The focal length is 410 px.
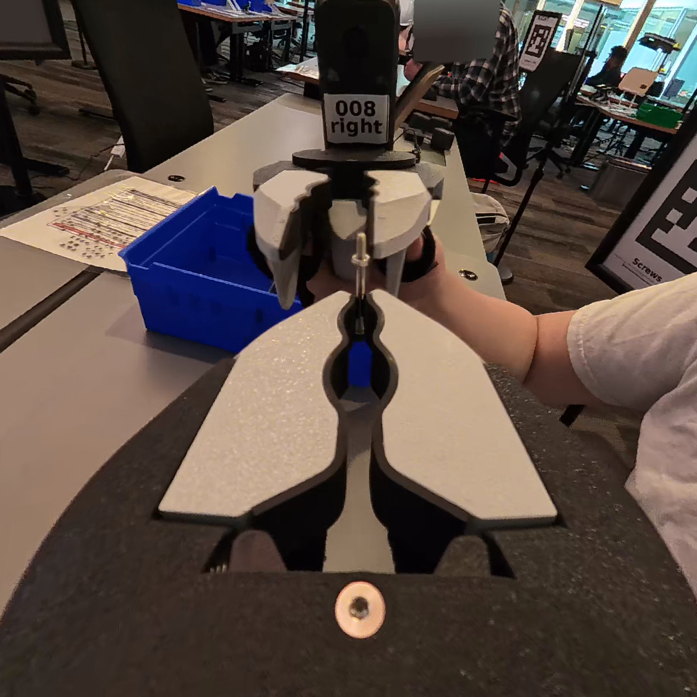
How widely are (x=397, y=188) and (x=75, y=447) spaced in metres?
0.348

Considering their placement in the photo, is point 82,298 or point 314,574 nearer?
point 314,574

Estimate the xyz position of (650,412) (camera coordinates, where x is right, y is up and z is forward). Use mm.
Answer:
(275, -56, 367)

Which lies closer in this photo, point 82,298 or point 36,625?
point 36,625

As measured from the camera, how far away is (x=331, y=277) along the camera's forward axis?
243 mm

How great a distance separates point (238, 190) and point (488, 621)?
3.115 feet

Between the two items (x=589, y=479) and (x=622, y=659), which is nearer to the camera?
(x=622, y=659)

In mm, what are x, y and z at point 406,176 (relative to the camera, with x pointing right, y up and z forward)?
(30, 87, 199)

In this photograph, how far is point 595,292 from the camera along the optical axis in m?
2.337

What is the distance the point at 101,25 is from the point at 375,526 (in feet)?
4.103

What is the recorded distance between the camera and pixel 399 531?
7.7 centimetres

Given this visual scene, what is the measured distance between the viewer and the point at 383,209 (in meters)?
0.151

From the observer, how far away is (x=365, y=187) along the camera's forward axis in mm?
197

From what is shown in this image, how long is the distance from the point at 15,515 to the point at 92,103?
3.892 m

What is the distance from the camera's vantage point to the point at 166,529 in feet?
0.212

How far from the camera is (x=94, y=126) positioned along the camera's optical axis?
2.784m

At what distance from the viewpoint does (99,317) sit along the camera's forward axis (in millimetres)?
483
